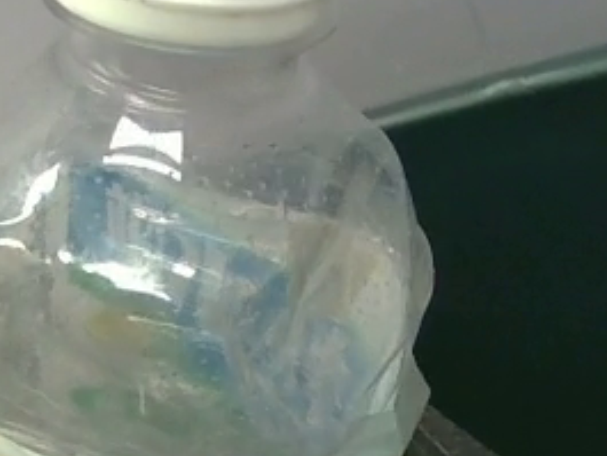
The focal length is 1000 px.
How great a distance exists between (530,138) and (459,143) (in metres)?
0.02

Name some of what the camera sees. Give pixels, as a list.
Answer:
- clear bottle [143,321]

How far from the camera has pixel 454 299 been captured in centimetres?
36.1

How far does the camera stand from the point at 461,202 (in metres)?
0.33

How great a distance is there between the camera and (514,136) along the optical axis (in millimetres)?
305

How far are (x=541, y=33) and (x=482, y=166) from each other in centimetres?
7.7

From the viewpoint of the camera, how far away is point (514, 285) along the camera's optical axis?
35.0 centimetres

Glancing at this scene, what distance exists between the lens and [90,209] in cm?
10.8

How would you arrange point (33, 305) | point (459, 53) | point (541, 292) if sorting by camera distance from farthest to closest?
point (459, 53), point (541, 292), point (33, 305)

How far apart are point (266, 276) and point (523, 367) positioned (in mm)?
290

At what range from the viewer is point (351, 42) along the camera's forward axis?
15.24 inches

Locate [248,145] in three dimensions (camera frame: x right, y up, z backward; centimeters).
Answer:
(-0.7, 0.9, -11.4)

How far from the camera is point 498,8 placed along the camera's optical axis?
36.3 cm

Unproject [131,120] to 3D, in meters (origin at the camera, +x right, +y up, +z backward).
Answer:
(-0.020, 0.012, -0.112)

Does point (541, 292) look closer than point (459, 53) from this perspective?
Yes

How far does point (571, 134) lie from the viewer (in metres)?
0.30
